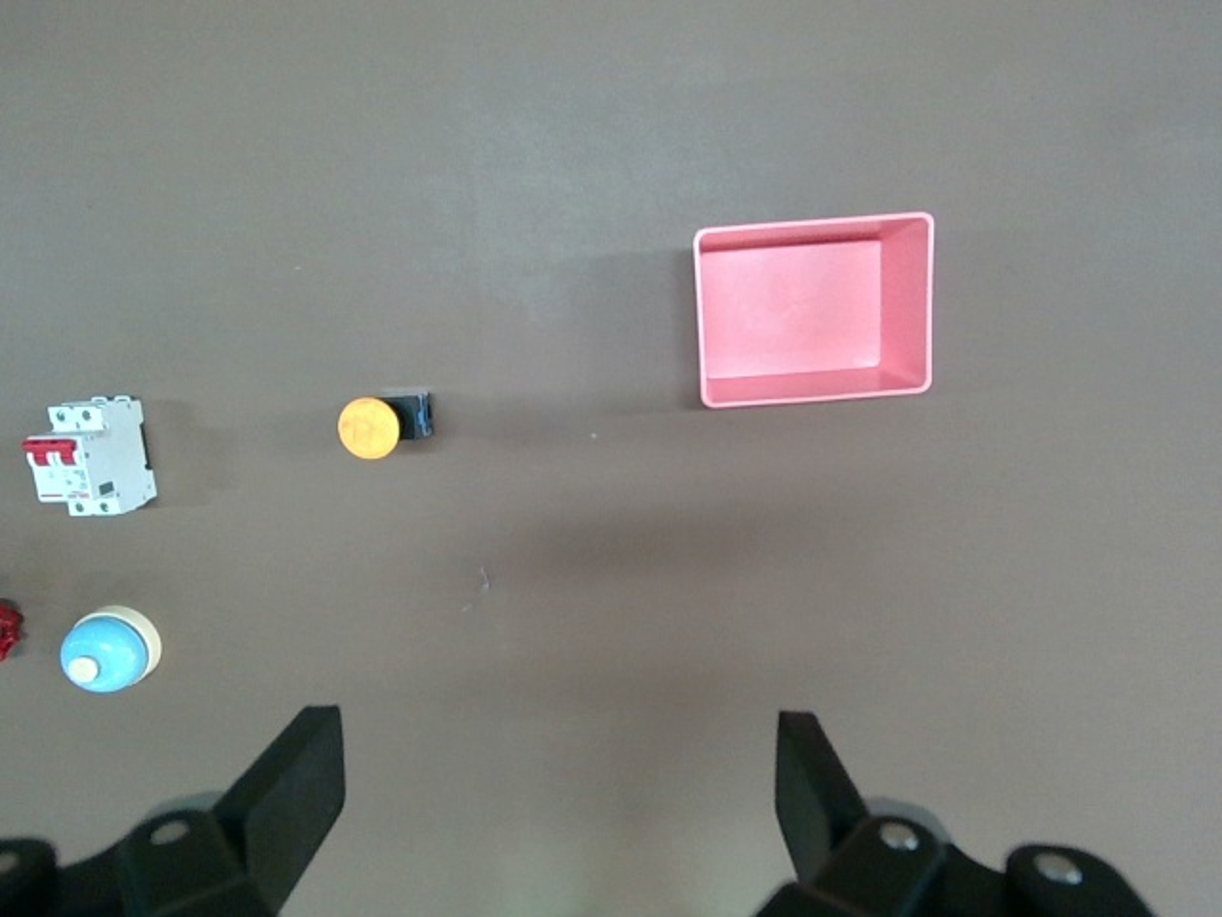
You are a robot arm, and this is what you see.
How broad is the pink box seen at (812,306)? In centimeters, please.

15.0 cm

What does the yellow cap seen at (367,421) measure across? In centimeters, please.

3.8 cm

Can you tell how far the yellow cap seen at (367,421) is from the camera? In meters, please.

0.459 m

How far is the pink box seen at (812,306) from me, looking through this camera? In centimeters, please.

51.8 cm

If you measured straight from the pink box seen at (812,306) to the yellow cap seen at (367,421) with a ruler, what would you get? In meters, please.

0.310 m

